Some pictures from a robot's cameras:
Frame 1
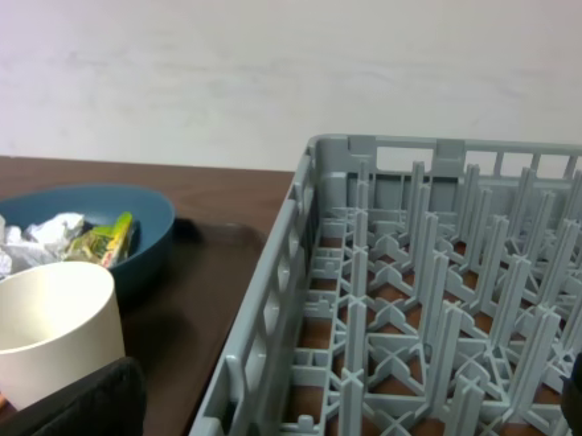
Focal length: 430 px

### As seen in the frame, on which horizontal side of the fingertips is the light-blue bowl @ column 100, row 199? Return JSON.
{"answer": "left"}

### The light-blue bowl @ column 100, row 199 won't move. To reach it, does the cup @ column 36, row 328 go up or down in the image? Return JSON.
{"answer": "up"}

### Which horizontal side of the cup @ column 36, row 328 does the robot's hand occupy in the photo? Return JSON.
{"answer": "right"}

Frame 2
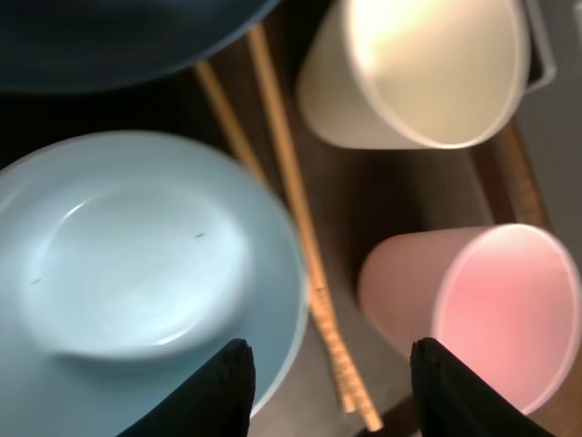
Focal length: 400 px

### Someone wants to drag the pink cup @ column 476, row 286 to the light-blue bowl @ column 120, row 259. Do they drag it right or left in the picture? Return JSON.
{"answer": "left"}

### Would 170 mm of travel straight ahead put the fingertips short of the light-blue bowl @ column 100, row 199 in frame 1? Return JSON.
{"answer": true}

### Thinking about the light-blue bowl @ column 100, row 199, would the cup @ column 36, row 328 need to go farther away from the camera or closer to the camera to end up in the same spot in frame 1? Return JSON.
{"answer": "farther"}

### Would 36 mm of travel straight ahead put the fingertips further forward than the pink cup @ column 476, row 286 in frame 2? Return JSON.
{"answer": false}

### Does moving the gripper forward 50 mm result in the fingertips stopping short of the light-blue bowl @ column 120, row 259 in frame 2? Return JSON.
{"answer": true}

